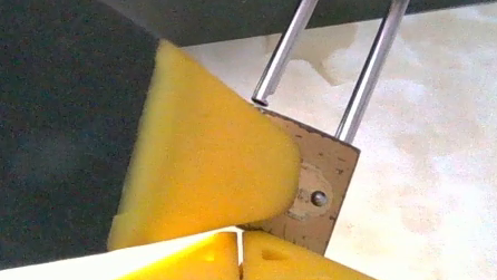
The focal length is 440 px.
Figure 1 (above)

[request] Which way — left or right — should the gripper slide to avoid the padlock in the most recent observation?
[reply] left
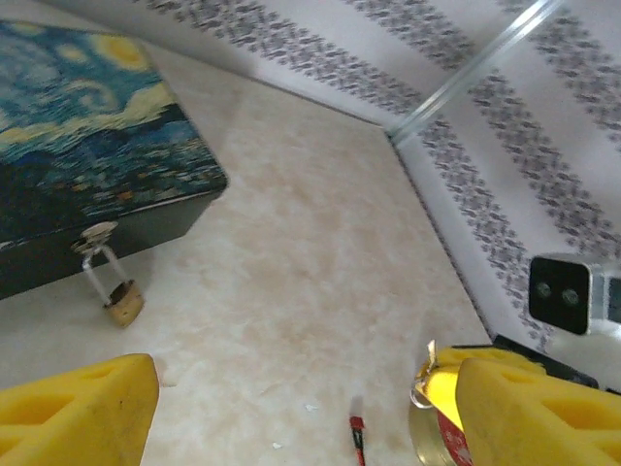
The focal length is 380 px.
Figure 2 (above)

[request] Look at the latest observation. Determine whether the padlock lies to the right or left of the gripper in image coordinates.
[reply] left
